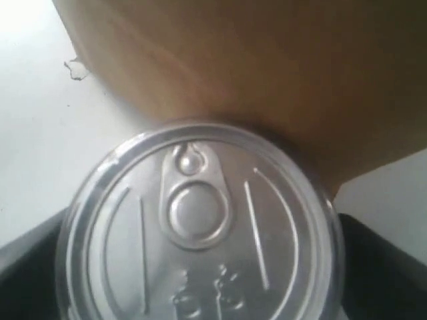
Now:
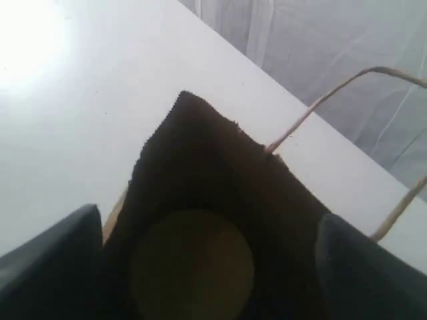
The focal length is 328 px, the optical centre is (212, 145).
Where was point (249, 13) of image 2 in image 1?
out of view
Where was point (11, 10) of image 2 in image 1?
out of view
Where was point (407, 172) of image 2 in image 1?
out of view
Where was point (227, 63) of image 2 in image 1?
out of view
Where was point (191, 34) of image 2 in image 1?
out of view
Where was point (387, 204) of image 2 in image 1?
out of view
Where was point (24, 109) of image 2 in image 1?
out of view
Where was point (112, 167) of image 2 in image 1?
out of view
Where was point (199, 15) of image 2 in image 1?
out of view
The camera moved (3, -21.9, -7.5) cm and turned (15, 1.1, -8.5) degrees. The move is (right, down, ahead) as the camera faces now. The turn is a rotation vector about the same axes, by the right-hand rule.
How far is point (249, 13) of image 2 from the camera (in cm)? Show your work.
In image 1: out of view, so can't triangulate
Depth ≈ 76.9 cm
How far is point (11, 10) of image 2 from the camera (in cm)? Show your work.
In image 1: out of view, so can't triangulate
Depth ≈ 69.1 cm
